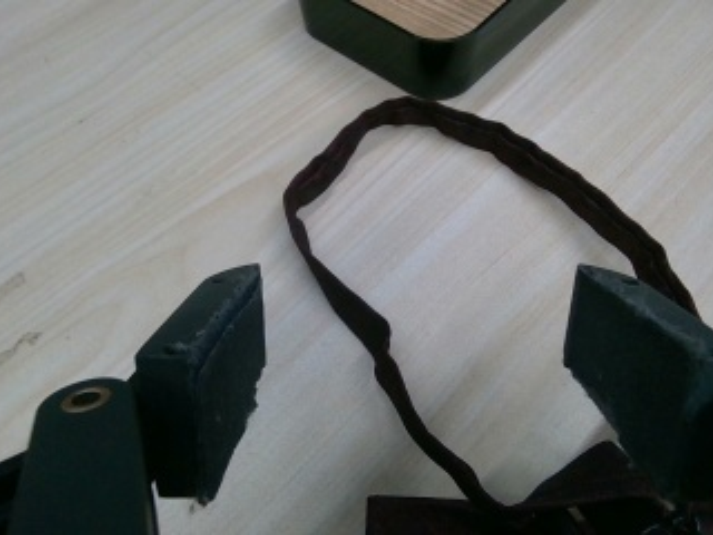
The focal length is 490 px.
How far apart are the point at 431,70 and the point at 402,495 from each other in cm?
15.7

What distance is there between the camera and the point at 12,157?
214 millimetres

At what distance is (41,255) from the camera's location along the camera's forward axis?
0.189 m

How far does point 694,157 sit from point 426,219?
0.108m

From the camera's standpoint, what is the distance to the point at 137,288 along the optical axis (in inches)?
6.99

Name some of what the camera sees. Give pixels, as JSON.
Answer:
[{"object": "brown neck band", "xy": [370, 324]}]

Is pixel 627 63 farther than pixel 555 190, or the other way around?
pixel 627 63

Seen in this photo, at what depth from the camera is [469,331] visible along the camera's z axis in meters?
0.159

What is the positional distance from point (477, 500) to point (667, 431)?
0.232ft

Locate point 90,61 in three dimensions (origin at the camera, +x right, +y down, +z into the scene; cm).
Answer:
(-13.0, -10.1, 23.9)

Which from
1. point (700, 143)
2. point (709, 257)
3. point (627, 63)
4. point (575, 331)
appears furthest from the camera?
point (627, 63)

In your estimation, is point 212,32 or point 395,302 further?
point 212,32

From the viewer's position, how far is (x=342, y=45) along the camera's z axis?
0.222 meters

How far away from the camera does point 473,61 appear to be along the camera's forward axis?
196 mm

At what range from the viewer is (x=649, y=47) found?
0.692ft

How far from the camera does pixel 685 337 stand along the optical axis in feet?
0.230

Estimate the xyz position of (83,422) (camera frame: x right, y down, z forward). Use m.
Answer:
(-0.035, 0.020, 0.062)

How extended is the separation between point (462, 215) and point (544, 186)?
3.4cm
